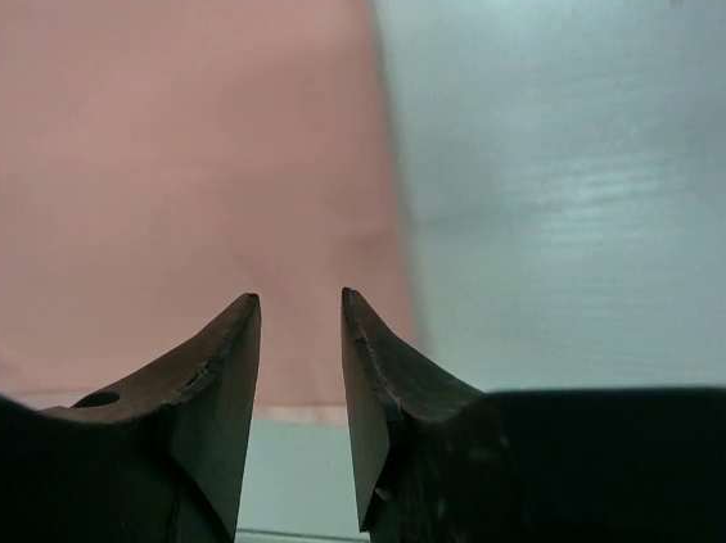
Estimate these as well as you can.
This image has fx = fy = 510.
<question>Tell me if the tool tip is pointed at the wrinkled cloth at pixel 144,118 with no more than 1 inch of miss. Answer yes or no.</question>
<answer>no</answer>
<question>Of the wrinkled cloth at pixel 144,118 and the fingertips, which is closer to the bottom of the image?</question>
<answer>the fingertips</answer>
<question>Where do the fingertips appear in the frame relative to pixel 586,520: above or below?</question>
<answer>above</answer>
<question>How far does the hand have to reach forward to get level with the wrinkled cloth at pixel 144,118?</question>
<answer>3.3 inches</answer>
